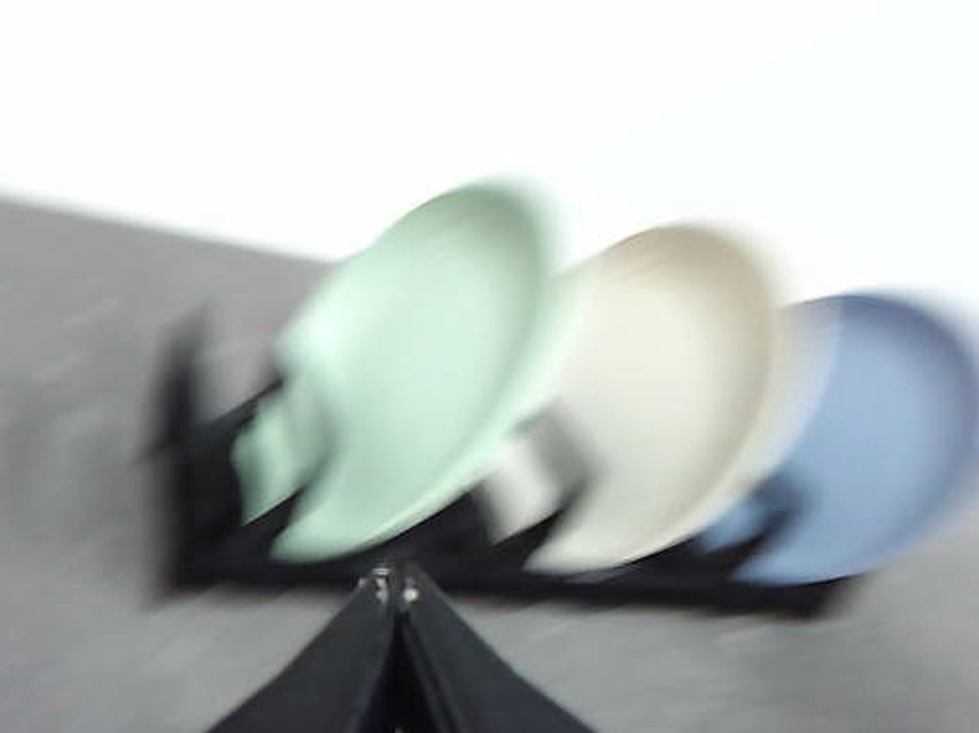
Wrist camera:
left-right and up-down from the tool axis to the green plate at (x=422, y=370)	right 13 millimetres, down 55 millimetres
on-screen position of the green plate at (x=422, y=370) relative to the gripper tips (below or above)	above
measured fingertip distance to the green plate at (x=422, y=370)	299 millimetres
